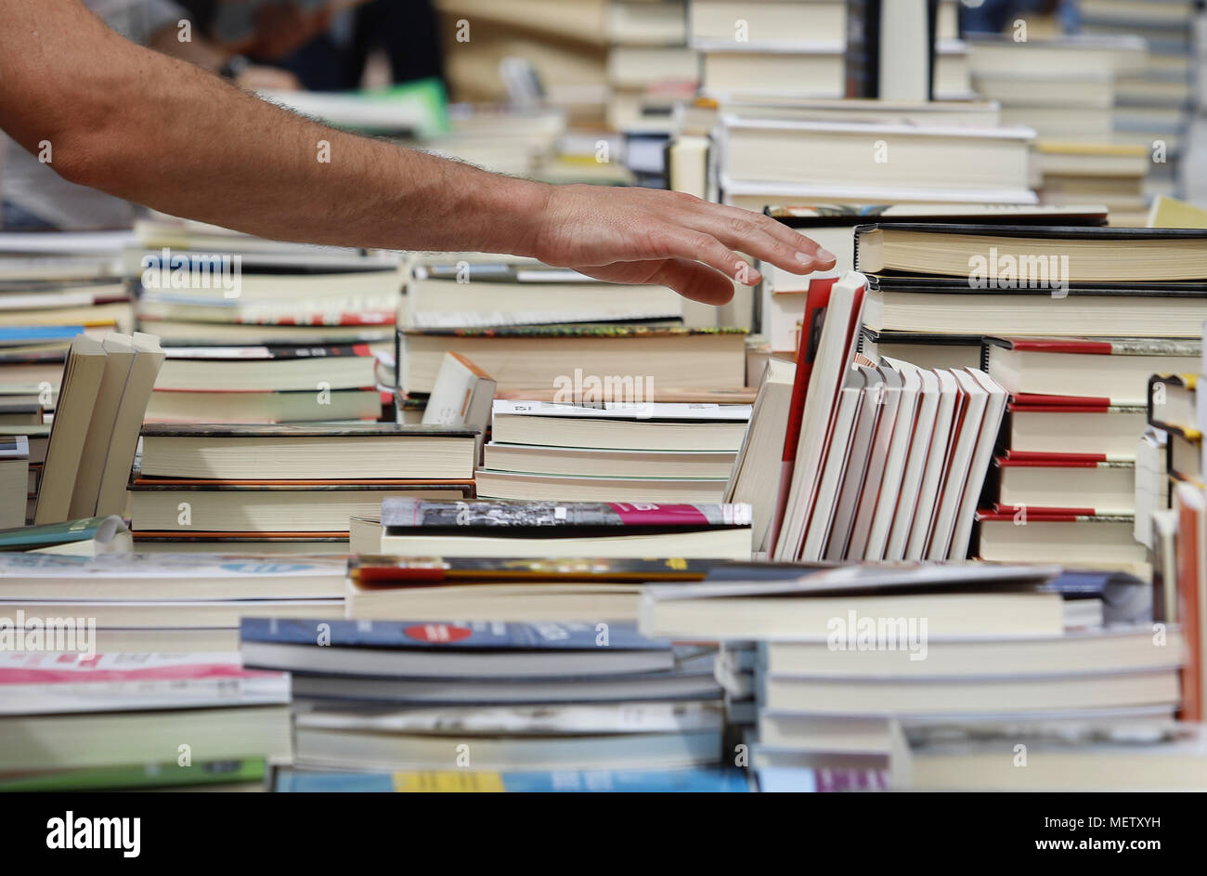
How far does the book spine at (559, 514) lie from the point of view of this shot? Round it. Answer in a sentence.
By my estimate, the book spine at (559, 514) is 101 centimeters from the camera.
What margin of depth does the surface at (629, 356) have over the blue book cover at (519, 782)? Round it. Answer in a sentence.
The depth offset of the surface at (629, 356) relative to the blue book cover at (519, 782) is 47 centimeters.
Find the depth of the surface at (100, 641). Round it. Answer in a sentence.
From the viewpoint of this photo, the surface at (100, 641) is 94 centimeters away.
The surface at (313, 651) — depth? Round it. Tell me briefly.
The surface at (313, 651) is at a depth of 88 centimeters.
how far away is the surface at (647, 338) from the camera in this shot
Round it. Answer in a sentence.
The distance from the camera to the surface at (647, 338) is 133 centimeters.
